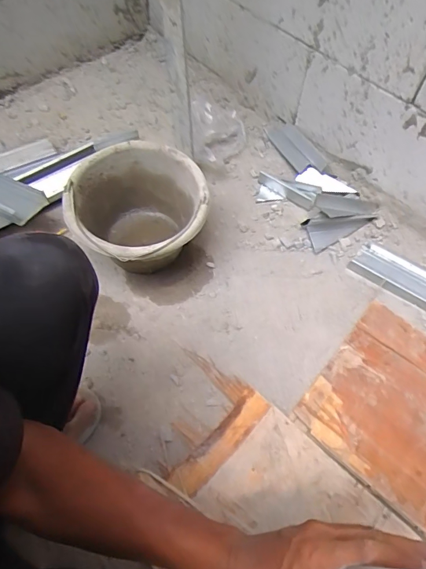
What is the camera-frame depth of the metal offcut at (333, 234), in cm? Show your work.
Opposite edges: (310, 243), (374, 216)
Real size parallel to the image plane ~ 15.3 cm
Size in the image = sqrt((374 - 310)**2 + (243 - 216)**2) = 69 px
Focal length ~ 400 px
Distance = focal length * real size / size in the image = 400 * 15.3 / 69 = 88.7 cm
